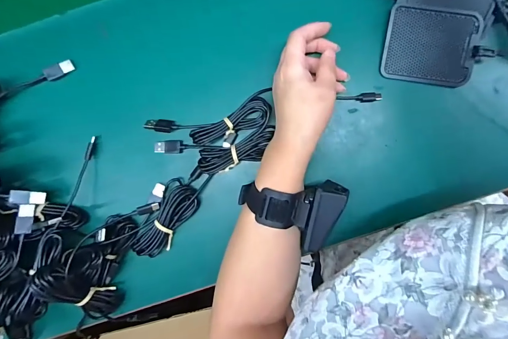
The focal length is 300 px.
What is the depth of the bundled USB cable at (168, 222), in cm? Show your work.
Edges: (190, 184), (147, 256)
Real span ~ 9.5 cm
Span in pixels = sqrt((190 - 147)**2 + (256 - 184)**2) = 84 px
Depth = focal length * real span / span in pixels = 300 * 9.5 / 84 = 33.9 cm
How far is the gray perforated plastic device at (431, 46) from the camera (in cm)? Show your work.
Edges: (384, 41), (476, 54)
Real span ~ 10.2 cm
Span in pixels = sqrt((476 - 384)**2 + (54 - 41)**2) = 93 px
Depth = focal length * real span / span in pixels = 300 * 10.2 / 93 = 32.9 cm
